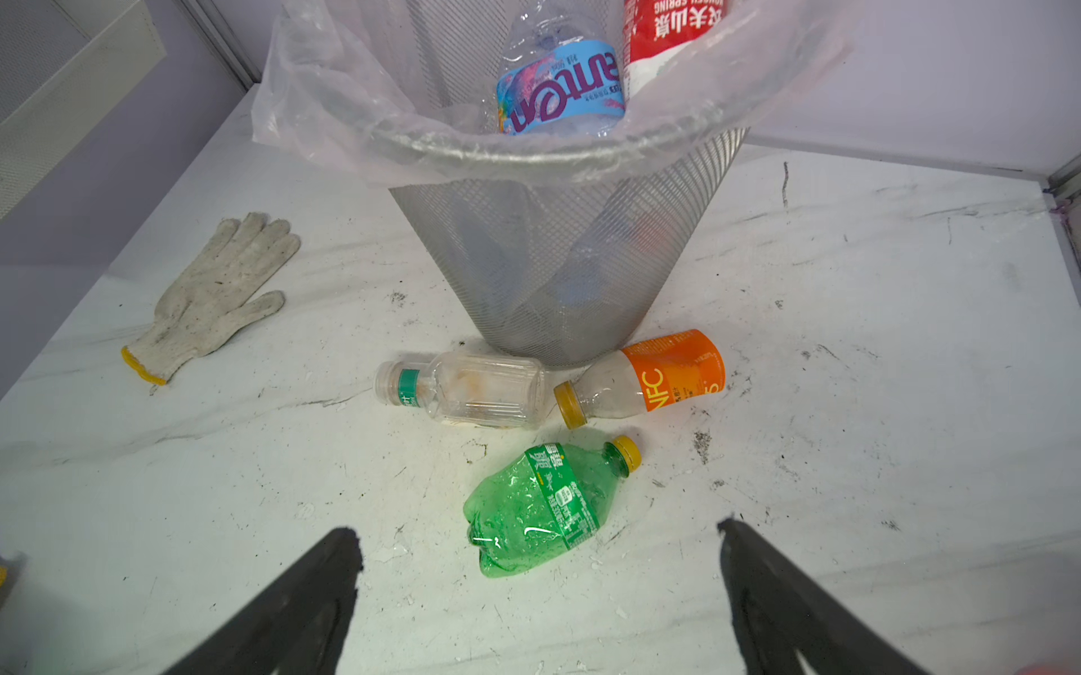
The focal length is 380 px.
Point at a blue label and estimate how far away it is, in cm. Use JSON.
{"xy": [564, 85], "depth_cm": 24.8}
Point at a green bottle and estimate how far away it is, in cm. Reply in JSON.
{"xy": [535, 509], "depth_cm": 30.0}
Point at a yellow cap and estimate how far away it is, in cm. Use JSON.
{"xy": [564, 392], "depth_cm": 34.3}
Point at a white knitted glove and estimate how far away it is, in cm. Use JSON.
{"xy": [200, 313], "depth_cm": 44.8}
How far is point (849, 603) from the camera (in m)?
0.298
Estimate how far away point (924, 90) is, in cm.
43.2
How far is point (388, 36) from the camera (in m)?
0.250
